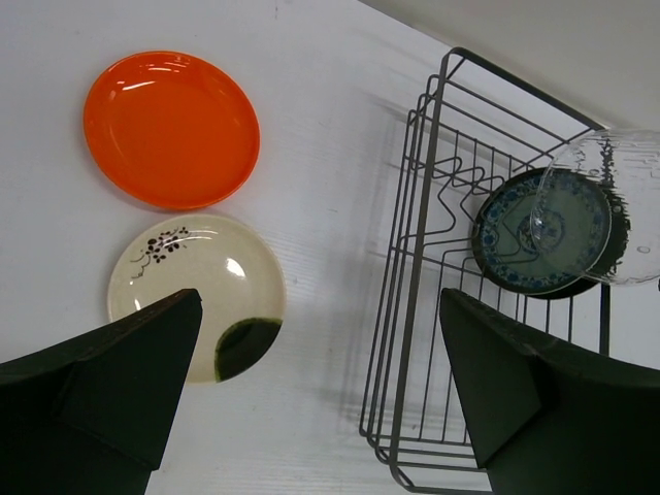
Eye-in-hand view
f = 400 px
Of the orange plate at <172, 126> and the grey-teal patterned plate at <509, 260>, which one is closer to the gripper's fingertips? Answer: the orange plate
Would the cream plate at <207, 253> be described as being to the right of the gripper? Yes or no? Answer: no
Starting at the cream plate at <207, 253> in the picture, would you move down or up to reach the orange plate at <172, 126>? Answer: up
